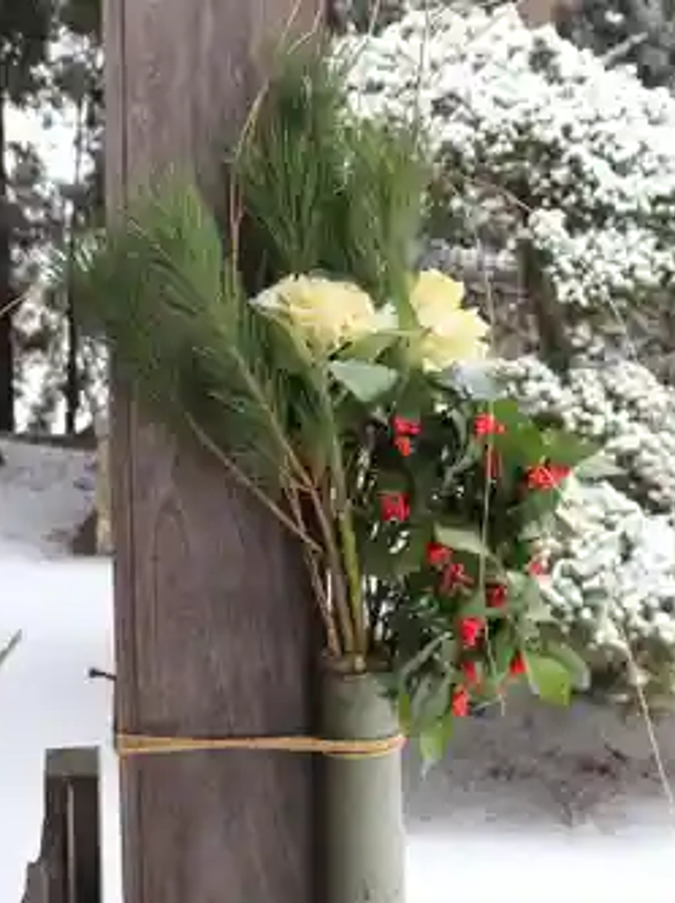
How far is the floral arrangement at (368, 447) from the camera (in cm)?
57.0
